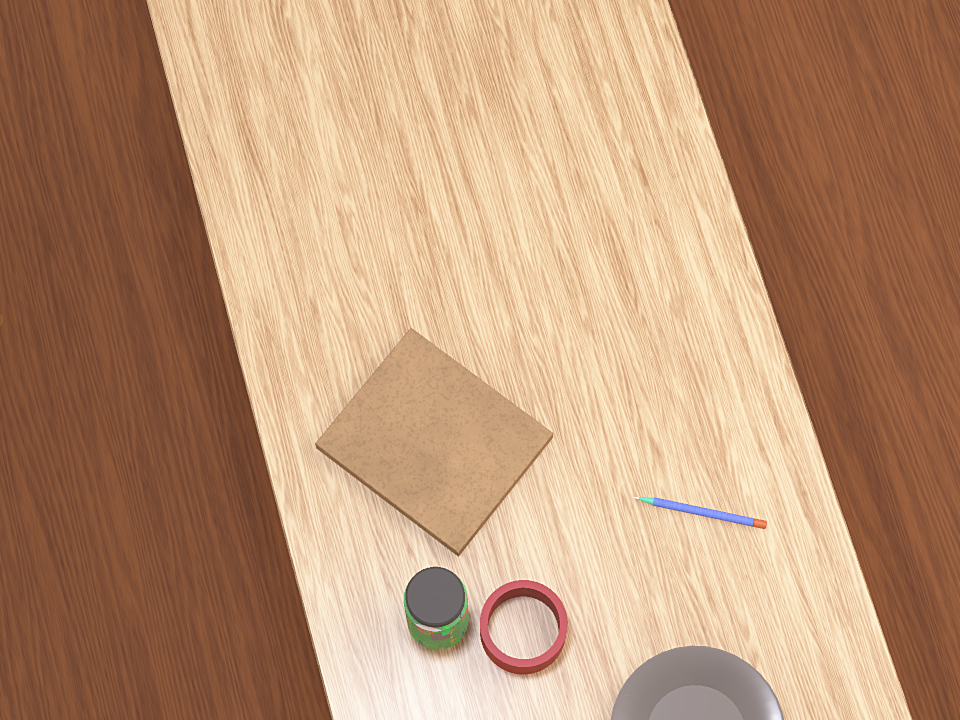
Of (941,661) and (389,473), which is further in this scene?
(941,661)

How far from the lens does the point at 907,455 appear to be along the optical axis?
10.909ft

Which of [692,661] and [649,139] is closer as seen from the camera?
[692,661]

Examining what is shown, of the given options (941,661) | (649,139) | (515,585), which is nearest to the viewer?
(515,585)

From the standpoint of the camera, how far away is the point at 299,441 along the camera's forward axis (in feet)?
7.803

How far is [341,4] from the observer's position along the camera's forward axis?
2.538 m

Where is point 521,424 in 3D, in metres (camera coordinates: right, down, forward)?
(0.045, 0.071, 2.361)

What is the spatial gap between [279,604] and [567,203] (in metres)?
1.045

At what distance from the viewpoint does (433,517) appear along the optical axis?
2330mm

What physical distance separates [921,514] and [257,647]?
40.49 inches

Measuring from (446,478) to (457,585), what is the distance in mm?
181

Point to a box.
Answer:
(434, 441)

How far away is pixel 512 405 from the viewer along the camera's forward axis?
236.8 centimetres

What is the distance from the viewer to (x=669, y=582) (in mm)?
2330

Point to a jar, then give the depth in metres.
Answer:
(436, 608), 2.186 metres

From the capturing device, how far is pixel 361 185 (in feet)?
8.102

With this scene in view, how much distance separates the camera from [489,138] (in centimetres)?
248.7

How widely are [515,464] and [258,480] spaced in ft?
3.417

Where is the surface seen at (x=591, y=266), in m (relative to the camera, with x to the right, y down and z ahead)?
(0.126, -0.106, 2.439)
